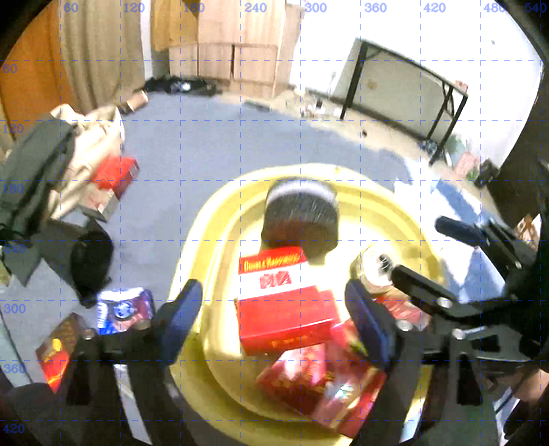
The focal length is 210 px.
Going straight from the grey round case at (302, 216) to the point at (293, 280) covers 1.9 inches.
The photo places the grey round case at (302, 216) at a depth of 6.3 inches.
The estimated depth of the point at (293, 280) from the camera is 5.6 inches.
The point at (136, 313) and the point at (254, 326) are 4.3 inches apart.
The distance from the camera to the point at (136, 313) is 5.5 inches.
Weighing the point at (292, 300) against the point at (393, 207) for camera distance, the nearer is the point at (292, 300).
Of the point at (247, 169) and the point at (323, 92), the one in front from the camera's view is the point at (247, 169).
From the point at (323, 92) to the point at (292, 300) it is 79.2 inches.
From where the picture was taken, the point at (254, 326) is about 4.4 inches away.
